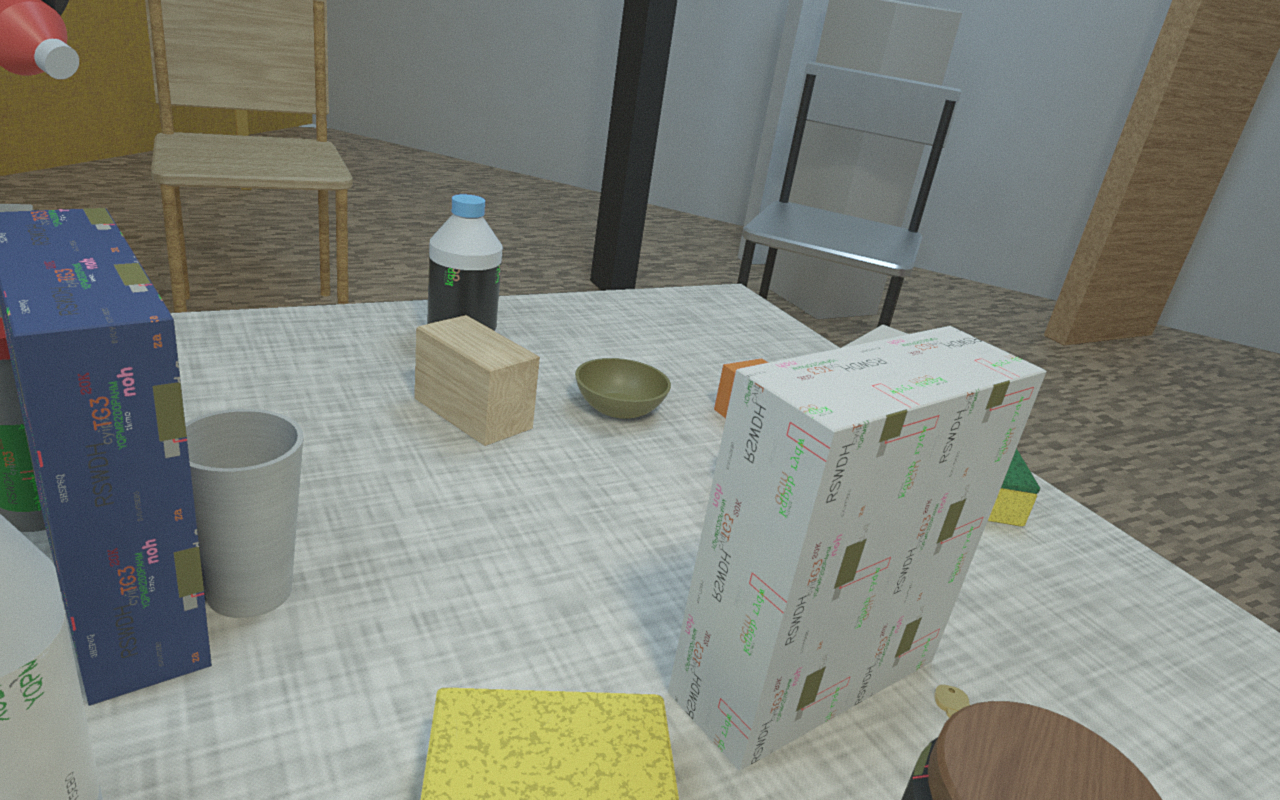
> Tell me which of the bottle at x=464, y=266 and the block at x=476, y=379 is more distant from the lens. Answer in JSON.
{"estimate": "bottle"}
> Tell me which of the bowl at x=622, y=386 and the key at x=950, y=699 is more distant from the lens. Answer in JSON.
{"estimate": "bowl"}
> Tell me which of the point at x=891, y=609 and the point at x=93, y=448 is more distant from the lens. Answer in JSON.
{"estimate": "point at x=891, y=609"}
> Tell me which of the point at x=16, y=711 and the point at x=427, y=368 is more distant from the lens. Answer in JSON.
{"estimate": "point at x=427, y=368"}
> Tell me which of the point at x=547, y=464 and the point at x=97, y=692 is more distant from the lens. Answer in JSON.
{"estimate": "point at x=547, y=464"}
